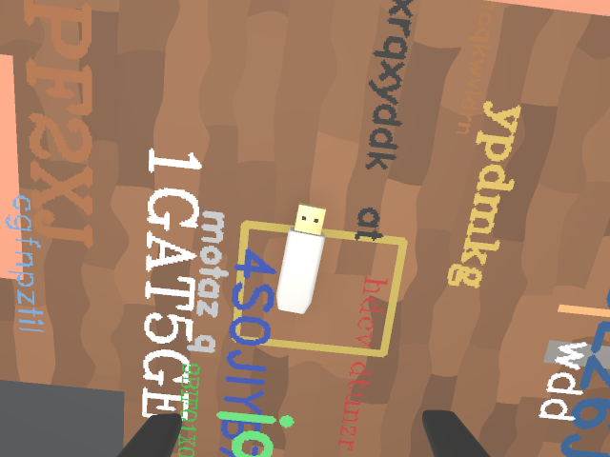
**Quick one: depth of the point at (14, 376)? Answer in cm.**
23.5 centimeters

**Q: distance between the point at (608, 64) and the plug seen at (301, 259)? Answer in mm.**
151 millimeters

